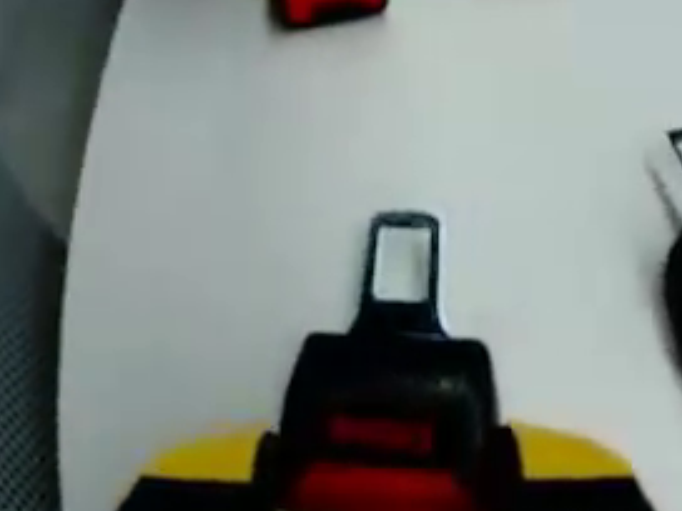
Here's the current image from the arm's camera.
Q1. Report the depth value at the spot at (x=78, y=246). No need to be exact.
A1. Its depth is about 19 centimeters.

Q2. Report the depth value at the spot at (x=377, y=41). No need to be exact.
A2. Its depth is about 22 centimeters.

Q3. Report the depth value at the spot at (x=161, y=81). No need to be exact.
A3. Its depth is about 23 centimeters.

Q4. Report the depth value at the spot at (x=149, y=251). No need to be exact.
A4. Its depth is about 18 centimeters.

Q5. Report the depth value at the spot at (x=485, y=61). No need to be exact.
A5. Its depth is about 20 centimeters.

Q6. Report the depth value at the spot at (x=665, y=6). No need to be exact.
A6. Its depth is about 21 centimeters.

